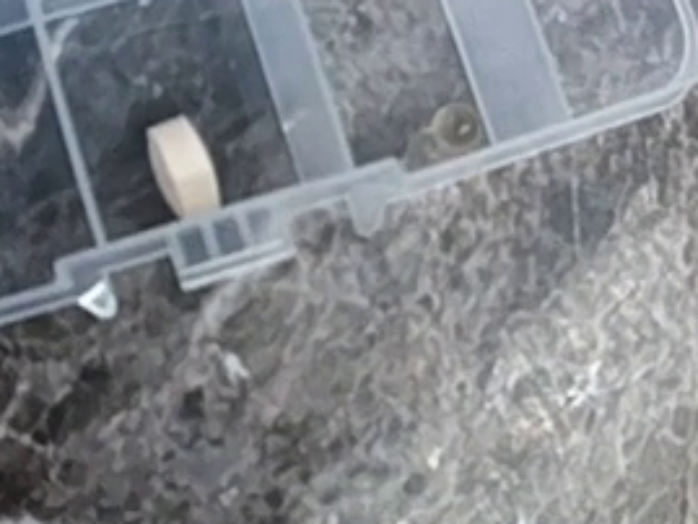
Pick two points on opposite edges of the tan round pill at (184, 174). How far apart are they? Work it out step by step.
True size ≈ 1.0 cm
Edge pixels: (167, 120), (198, 214)
Size in pixels = √((198 − 167)² + (214 − 120)²) = 99 px
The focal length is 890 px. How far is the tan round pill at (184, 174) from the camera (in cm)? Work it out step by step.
Distance = focal length × true size ÷ size in pixels = 890 × 1.0 ÷ 99 = 9.0 cm
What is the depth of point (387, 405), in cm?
10.2
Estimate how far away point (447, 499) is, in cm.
10.1
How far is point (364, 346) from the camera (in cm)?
10.3
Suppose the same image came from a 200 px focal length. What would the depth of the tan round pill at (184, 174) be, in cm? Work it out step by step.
Distance = focal length × true size ÷ size in pixels = 200 × 1.0 ÷ 99 = 2.0 cm
